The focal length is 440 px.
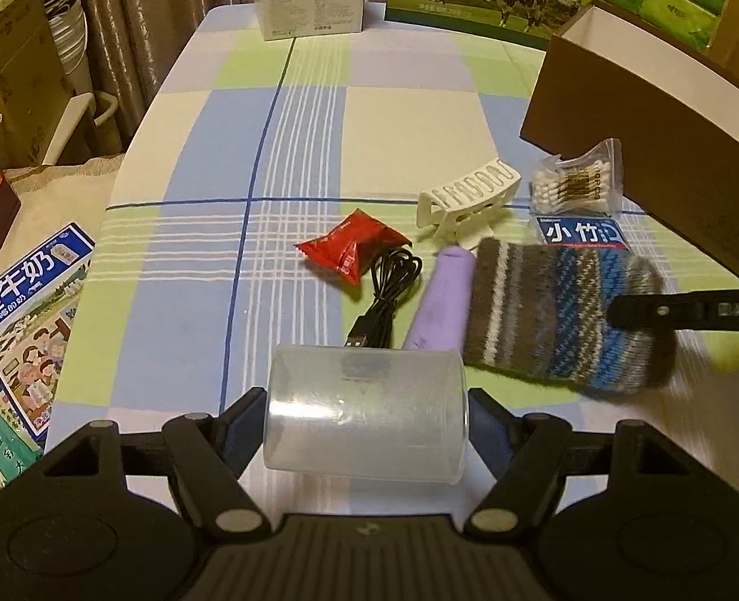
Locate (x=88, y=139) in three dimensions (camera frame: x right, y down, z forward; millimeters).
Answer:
(-869, -492, 1081)

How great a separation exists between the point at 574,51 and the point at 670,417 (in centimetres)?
30.3

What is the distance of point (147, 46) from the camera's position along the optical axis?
1.210 m

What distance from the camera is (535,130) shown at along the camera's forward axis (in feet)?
1.262

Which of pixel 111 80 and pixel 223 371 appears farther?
pixel 111 80

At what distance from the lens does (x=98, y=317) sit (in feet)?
0.878

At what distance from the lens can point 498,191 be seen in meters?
0.302

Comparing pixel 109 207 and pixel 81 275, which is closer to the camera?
pixel 109 207

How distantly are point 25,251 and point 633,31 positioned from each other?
1.034 m

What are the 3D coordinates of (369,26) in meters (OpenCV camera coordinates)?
(0.000, -0.380, 0.523)

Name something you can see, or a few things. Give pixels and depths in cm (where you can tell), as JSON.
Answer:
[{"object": "clear cup", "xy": [368, 415]}, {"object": "bench", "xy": [408, 111], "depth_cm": 41.2}]

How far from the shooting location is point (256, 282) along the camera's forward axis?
0.293 metres

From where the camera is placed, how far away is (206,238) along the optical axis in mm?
311

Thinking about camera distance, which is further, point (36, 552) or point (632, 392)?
point (632, 392)

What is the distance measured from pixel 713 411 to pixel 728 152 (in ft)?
0.709

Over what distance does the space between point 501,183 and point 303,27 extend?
368 millimetres

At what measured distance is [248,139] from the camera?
374 millimetres

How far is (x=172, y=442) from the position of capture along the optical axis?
0.085 meters
